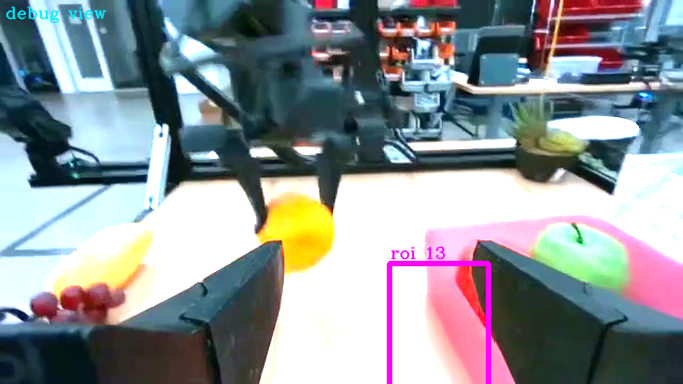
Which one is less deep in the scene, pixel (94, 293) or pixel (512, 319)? pixel (512, 319)
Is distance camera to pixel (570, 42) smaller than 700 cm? Yes.
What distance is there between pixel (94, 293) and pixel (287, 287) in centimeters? 17.7
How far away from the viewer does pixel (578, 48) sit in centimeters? 338.5
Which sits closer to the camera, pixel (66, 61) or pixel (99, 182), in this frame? pixel (99, 182)
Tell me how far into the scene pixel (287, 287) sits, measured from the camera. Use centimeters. 37.1
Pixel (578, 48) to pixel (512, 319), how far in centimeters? 427.6
